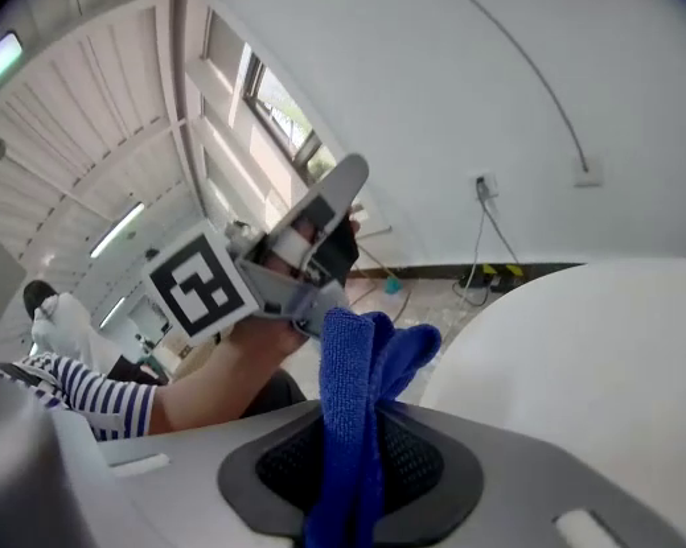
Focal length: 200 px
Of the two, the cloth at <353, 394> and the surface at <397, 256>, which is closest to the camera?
The cloth at <353, 394>, it seems.
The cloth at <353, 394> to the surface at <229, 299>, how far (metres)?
I'd say 0.10 metres.
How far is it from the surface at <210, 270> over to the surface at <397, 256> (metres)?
1.13 metres or so.
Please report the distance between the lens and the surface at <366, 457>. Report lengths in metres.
Close to 0.07 metres.
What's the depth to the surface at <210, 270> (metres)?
0.11 metres from the camera.
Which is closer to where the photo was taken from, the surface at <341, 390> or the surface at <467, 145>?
It looks like the surface at <341, 390> is nearer.
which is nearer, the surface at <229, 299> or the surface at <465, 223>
The surface at <229, 299> is in front.
